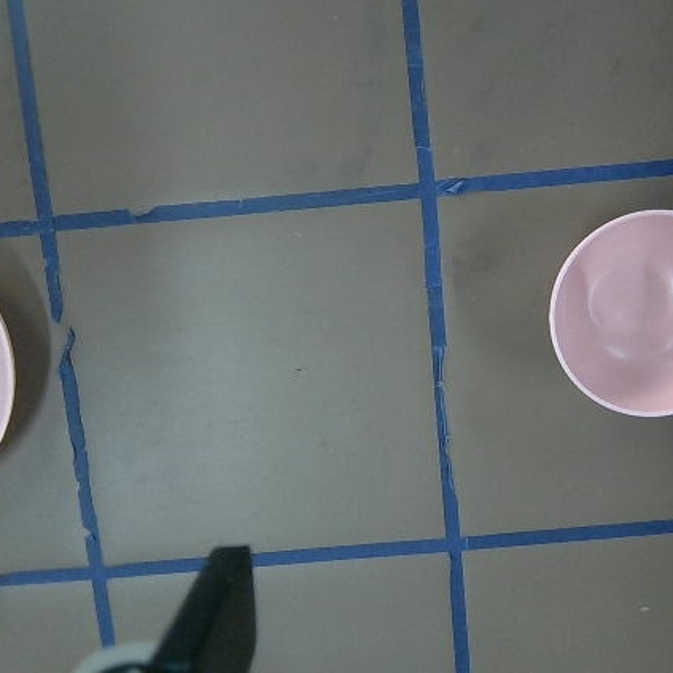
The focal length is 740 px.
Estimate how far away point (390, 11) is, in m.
0.450
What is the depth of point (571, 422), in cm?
48.9
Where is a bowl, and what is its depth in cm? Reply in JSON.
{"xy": [654, 303], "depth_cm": 46.9}
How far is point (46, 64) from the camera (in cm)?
45.4
